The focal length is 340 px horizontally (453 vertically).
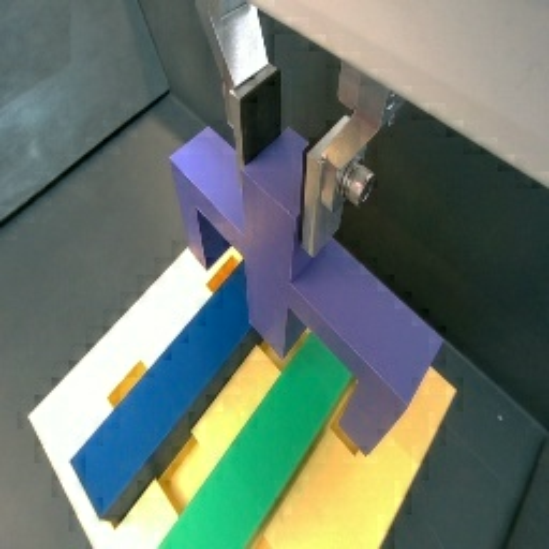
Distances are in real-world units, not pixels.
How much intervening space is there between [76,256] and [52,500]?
0.192m

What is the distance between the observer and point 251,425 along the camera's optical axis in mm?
217

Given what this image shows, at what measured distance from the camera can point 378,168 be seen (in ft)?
0.986

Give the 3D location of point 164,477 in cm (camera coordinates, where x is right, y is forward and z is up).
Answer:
(-7.6, 24.3, -11.1)

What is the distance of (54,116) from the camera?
424mm

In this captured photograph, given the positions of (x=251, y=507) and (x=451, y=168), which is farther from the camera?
(x=451, y=168)

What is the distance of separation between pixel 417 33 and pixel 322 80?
252mm

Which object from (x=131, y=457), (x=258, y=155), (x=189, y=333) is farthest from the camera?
(x=189, y=333)

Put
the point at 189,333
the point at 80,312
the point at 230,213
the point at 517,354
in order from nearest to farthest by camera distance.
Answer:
the point at 230,213, the point at 189,333, the point at 517,354, the point at 80,312

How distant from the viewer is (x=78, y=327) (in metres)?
0.343

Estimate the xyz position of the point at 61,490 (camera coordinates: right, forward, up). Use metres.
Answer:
(-0.176, 0.281, -0.138)

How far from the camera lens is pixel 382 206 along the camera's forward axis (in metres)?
0.315

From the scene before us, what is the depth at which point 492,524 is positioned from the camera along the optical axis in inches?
10.19

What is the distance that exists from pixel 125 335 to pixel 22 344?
0.480ft

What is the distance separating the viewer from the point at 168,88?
1.613ft

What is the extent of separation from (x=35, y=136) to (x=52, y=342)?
0.690 feet

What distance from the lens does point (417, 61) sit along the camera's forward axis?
64 millimetres

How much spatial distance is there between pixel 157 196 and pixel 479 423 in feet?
1.259

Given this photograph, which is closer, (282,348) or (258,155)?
(258,155)

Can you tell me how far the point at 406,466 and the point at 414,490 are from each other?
0.059 metres

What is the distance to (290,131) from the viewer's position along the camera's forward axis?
0.160m

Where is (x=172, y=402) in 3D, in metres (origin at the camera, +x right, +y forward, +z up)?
(-0.065, 0.227, -0.065)

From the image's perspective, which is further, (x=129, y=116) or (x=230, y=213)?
(x=129, y=116)
